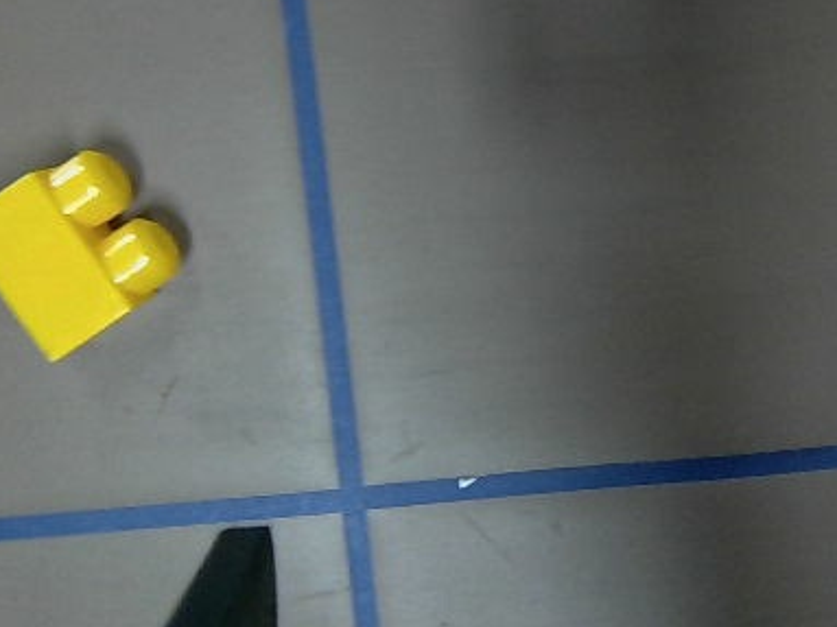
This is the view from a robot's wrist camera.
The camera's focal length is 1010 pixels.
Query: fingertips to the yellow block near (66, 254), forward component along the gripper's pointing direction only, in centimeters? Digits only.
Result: 21.7
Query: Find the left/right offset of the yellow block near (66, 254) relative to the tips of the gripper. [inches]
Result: left: 7.1
